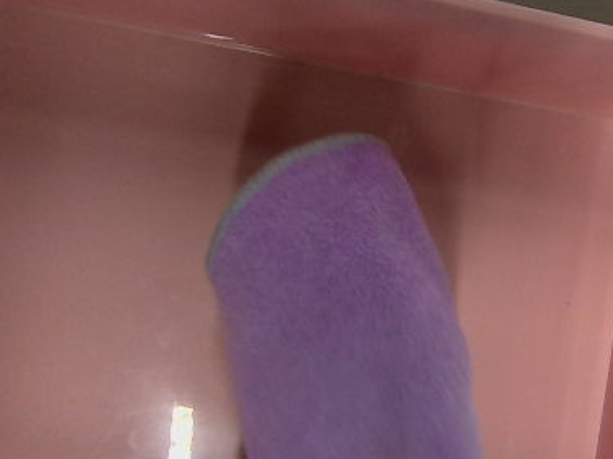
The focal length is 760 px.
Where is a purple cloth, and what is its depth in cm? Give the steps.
Position in the image: (346, 341)
Edges: (231, 367), (467, 364)
Size in pixels = √((467 - 231)² + (367 - 364)²) = 236 px
Real size ≈ 8.7 cm
Depth = focal length × real size / size in pixels = 760 × 8.7 / 236 = 28.0 cm
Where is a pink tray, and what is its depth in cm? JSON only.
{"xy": [90, 71], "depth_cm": 30.1}
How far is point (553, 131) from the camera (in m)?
0.341
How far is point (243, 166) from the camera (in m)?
0.312
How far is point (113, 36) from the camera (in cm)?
30.3
